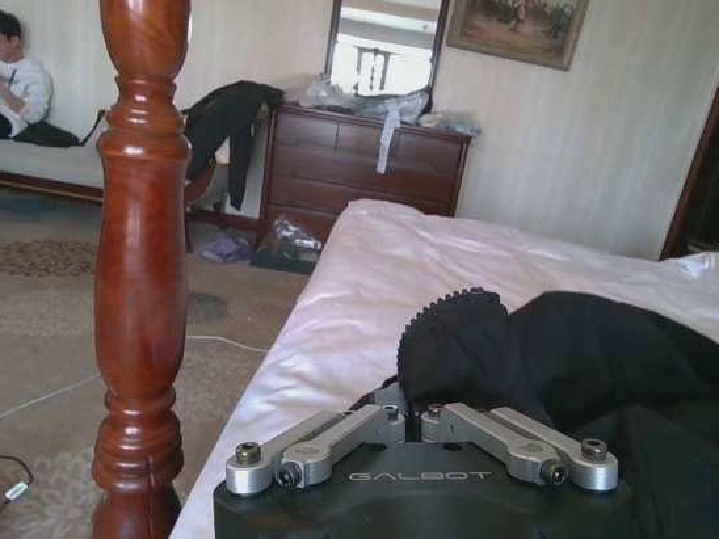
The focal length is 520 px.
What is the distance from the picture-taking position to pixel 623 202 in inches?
138.06

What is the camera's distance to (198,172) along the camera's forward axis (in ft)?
9.183

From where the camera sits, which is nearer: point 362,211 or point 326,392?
point 326,392

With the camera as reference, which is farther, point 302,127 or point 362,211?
point 302,127

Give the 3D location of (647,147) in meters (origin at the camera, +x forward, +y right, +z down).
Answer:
(3.401, 1.931, -0.817)

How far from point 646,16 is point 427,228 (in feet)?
9.180

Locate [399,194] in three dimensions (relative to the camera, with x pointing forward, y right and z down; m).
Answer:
(3.076, 0.241, -0.441)

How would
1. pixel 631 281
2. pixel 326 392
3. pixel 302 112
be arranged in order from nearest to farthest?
pixel 326 392
pixel 631 281
pixel 302 112

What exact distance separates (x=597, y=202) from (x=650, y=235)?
1.507 ft

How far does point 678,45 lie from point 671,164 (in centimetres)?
74.7

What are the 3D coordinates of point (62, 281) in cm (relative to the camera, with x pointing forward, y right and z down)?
(226.3, -128.0, 5.2)

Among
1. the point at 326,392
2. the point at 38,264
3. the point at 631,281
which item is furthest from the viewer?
the point at 38,264

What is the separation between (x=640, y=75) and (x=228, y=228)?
2.823 metres

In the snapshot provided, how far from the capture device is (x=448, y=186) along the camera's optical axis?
305.7 cm

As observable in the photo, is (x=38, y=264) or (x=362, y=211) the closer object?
(x=362, y=211)

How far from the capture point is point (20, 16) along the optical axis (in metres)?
3.343

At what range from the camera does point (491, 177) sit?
3.499 meters

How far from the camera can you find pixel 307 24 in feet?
10.740

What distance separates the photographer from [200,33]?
3319mm

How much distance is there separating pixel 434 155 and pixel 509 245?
5.612 ft

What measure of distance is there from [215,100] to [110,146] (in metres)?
2.372

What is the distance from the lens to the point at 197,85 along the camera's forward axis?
3.411 metres

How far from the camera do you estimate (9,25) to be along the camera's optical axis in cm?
323.9
